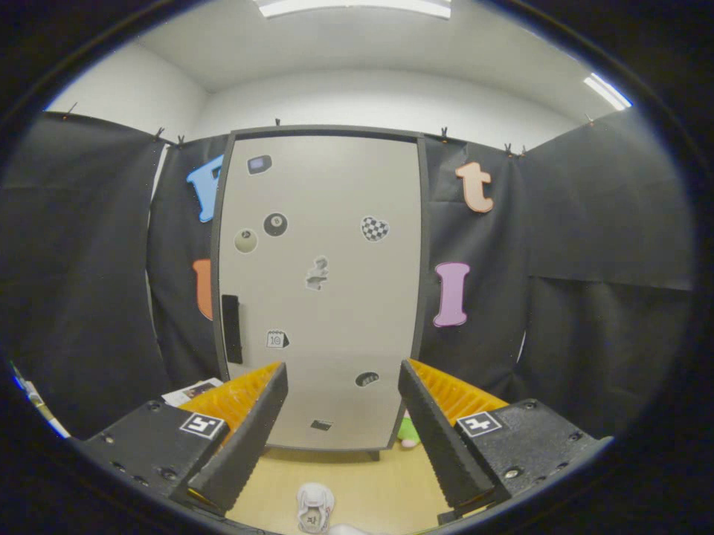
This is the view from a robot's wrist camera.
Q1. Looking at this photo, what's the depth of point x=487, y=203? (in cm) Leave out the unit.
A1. 94.0

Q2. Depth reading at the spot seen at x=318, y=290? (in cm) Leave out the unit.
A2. 42.3

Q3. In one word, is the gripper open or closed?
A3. Open

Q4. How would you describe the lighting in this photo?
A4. Bright indoor ceiling lighting

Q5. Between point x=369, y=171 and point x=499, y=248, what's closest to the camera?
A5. point x=369, y=171

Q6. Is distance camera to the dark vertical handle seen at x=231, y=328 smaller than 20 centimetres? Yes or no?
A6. no

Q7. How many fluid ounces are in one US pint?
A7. 16 fluid ounces

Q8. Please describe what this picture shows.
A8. A fisheye view past a robot gripper's two jaws shows a pale door-like panel with stickers, set between black curtains with large colourful letters on them.

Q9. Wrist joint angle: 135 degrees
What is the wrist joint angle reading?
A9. 135 degrees

